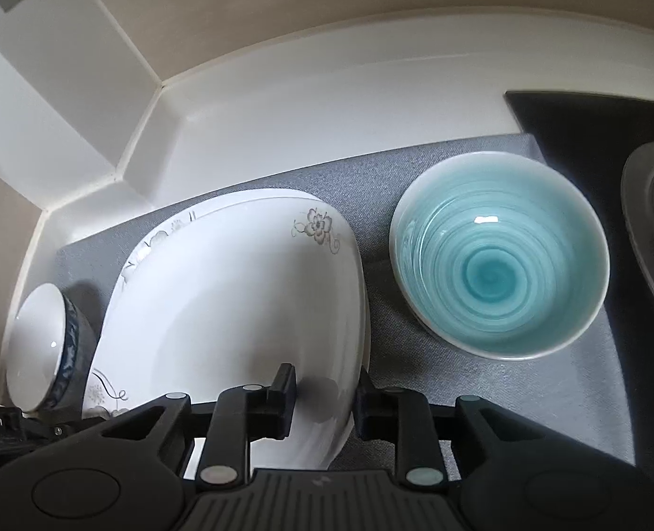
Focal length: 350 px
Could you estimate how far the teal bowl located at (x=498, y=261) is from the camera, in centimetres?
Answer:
19.1 centimetres from the camera.
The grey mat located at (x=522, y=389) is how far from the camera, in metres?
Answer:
0.157 metres or so.
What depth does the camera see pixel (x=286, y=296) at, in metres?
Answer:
Roughly 0.175 metres.
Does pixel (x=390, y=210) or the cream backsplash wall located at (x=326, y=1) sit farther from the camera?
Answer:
The farther one is the cream backsplash wall located at (x=326, y=1).
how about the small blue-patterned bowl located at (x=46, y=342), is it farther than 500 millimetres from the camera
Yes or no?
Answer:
No.
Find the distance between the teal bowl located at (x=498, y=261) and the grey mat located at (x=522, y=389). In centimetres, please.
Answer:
My estimate is 7.6 centimetres.
